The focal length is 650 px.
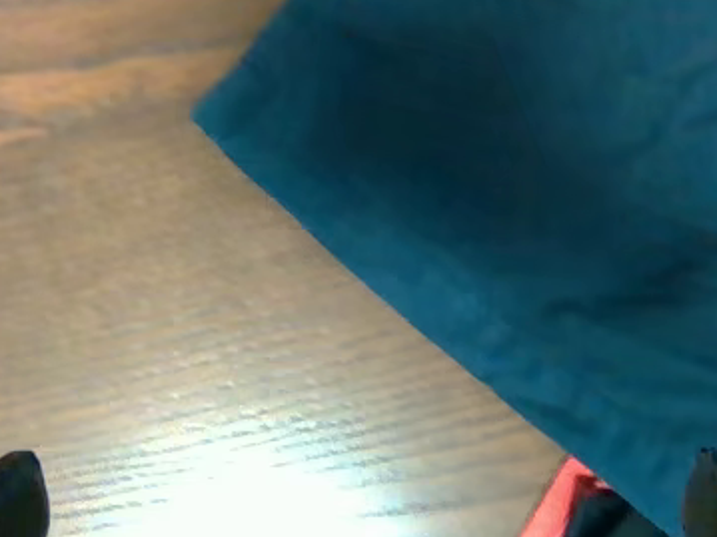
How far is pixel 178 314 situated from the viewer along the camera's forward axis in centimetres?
22.8

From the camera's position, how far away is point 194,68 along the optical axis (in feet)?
0.756

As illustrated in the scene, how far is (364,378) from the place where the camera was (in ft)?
0.748

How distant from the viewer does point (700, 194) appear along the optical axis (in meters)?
0.225

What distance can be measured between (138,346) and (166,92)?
0.090m

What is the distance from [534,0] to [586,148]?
0.183ft

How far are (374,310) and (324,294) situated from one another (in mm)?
18

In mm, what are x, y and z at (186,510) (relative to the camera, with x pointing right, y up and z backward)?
(-60, -84, -226)

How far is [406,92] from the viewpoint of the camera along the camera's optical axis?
22.9 centimetres

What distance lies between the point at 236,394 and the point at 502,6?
166 mm

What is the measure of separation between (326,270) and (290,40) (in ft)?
0.271

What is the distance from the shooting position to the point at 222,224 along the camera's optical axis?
0.751 feet

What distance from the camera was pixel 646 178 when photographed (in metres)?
0.226

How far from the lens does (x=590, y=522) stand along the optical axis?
0.218 m

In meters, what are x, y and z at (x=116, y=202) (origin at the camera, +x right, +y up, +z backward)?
(-0.085, 0.023, -0.229)

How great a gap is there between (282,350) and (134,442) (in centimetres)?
6.1

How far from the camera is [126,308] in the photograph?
0.228 meters

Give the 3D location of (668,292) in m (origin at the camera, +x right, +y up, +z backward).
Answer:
(0.107, -0.008, -0.223)
